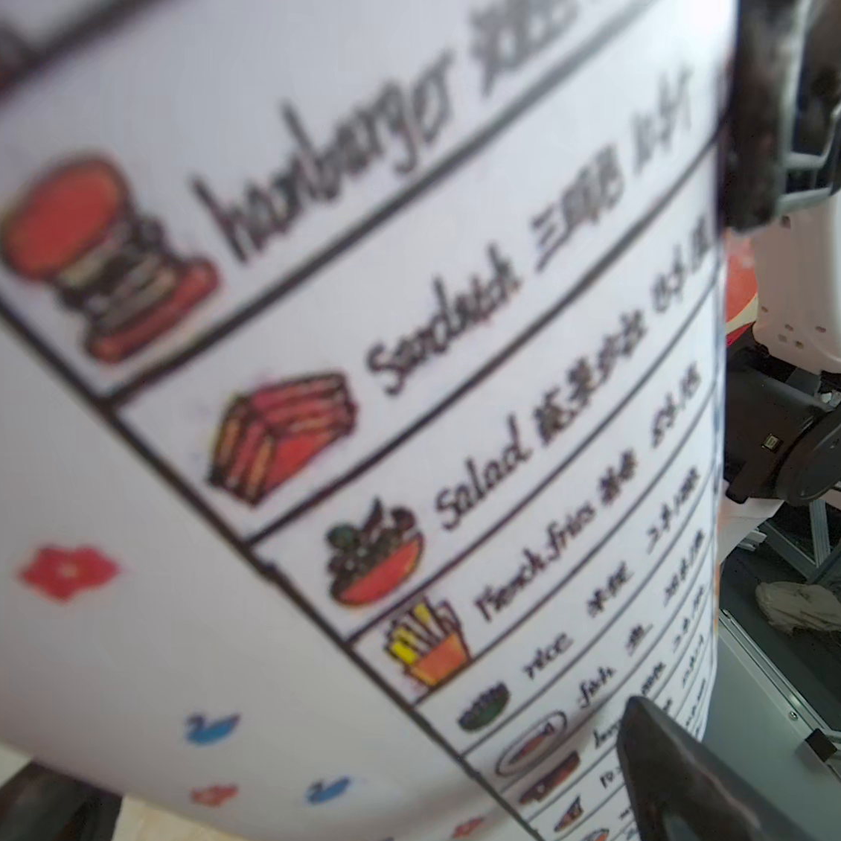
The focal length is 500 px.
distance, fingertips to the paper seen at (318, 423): 6.8cm
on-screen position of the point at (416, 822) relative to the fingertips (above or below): below
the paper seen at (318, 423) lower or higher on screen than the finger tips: higher
